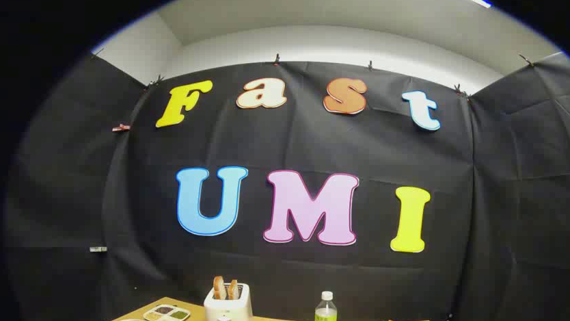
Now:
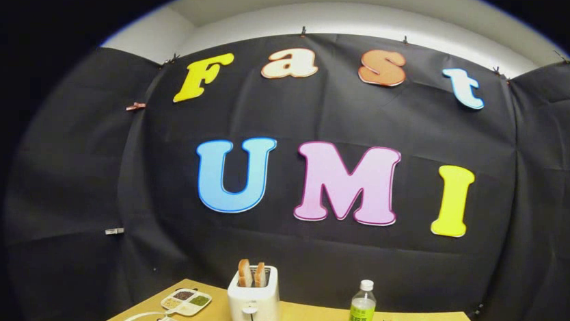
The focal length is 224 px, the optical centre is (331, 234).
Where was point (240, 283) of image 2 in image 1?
[216, 296]
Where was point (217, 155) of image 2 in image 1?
[195, 182]
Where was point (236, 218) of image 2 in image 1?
[210, 241]
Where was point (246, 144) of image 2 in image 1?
[221, 172]
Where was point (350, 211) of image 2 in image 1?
[314, 233]
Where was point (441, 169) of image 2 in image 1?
[398, 191]
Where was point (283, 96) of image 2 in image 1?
[255, 126]
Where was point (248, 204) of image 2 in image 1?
[222, 228]
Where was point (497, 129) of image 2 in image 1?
[454, 147]
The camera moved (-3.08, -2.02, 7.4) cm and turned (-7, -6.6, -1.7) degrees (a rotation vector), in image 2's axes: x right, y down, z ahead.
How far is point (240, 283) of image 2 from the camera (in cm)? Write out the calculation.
Same point in image 1: (216, 296)
Lens distortion: too large to triangulate
Depth ≈ 51.4 cm
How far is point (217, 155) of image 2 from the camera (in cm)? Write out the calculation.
Same point in image 1: (195, 182)
Lens distortion: too large to triangulate
Depth ≈ 65.8 cm
